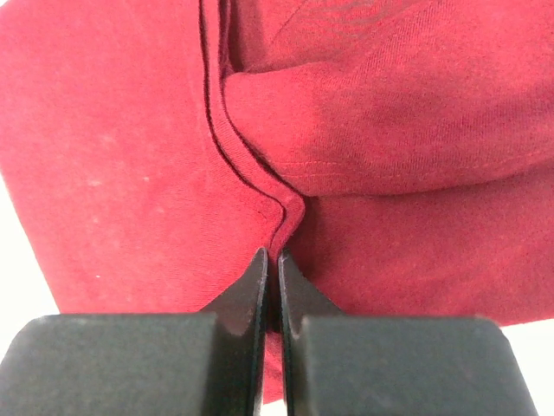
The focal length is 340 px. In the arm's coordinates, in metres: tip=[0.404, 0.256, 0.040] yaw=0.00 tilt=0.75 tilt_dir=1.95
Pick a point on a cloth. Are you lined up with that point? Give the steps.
Cloth: pixel (182, 136)
Where the gripper would land if lowered straight down: (283, 247)
Offset right in the picture ≈ -0.053 m
Offset up in the picture ≈ 0.052 m
Picture right, in the arm's axes = (cos(yaw), sin(yaw)) = (cos(0.00), sin(0.00)) = (1.000, 0.000)
Picture up, in the arm's axes = (-sin(yaw), cos(yaw)) = (0.000, 1.000)
Move = offset right * picture right + offset up * picture up = -0.053 * (1.000, 0.000) + 0.052 * (0.000, 1.000) = (-0.053, 0.052) m
New position = tip + move = (0.404, 0.256) + (-0.053, 0.052) = (0.351, 0.308) m
Distance to move = sqrt((-0.053)^2 + 0.052^2) = 0.074 m
Lined up (within 0.02 m)? 0.074 >= 0.02, so no
